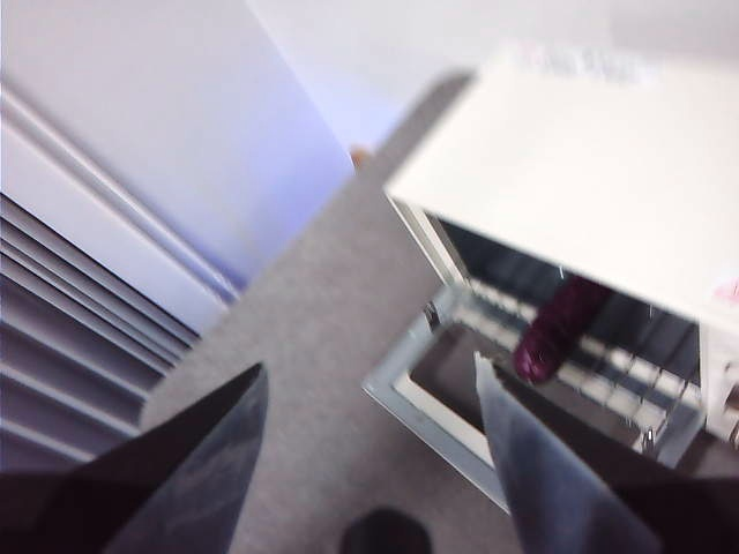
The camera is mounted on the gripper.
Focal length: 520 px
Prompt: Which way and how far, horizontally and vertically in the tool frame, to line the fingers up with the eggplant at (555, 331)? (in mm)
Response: 151 mm right; 132 mm down

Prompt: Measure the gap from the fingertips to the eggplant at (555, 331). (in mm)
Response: About 343 mm

